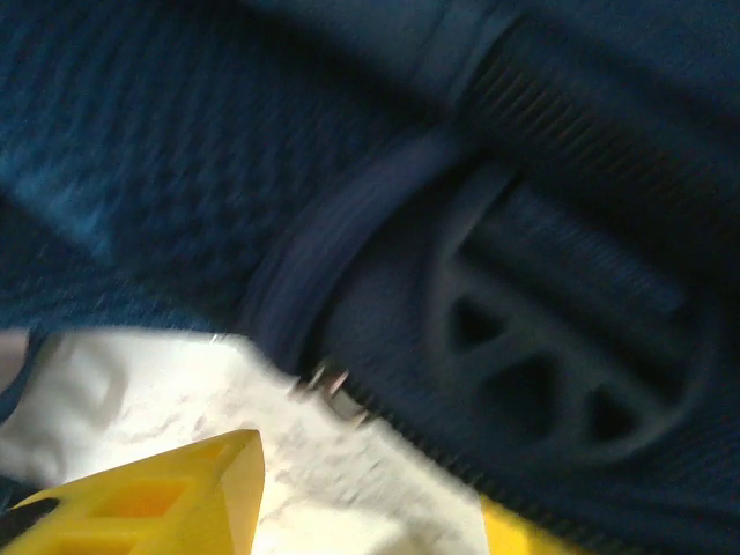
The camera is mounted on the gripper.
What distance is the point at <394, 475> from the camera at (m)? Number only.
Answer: 0.098
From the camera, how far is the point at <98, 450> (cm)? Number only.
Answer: 10.9
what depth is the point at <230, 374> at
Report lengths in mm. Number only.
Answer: 105
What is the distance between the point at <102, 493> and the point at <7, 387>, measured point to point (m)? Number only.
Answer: 0.069
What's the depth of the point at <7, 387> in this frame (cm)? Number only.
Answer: 11.3
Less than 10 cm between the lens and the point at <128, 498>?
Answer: Yes
